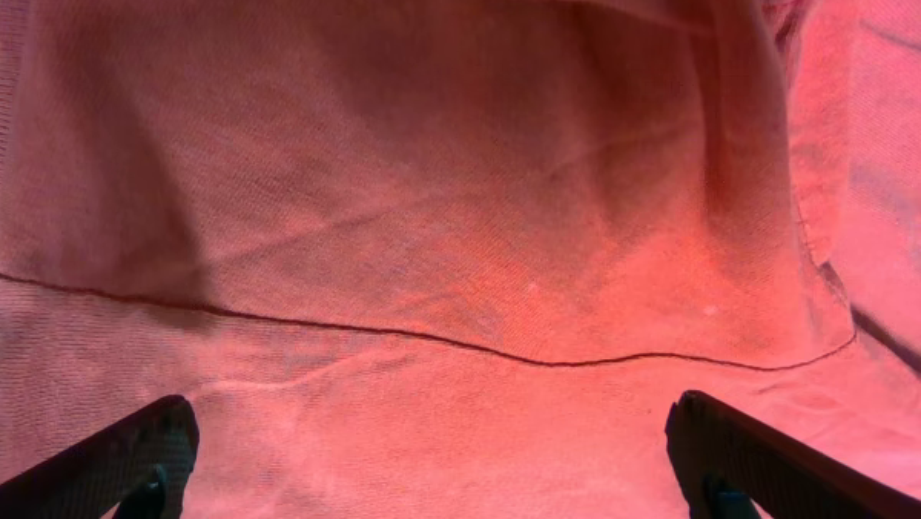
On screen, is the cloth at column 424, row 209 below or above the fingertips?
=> above
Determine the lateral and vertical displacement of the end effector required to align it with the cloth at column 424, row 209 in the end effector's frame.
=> 0.1 centimeters to the left and 2.7 centimeters up
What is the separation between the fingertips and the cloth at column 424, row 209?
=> approx 4.9 centimeters
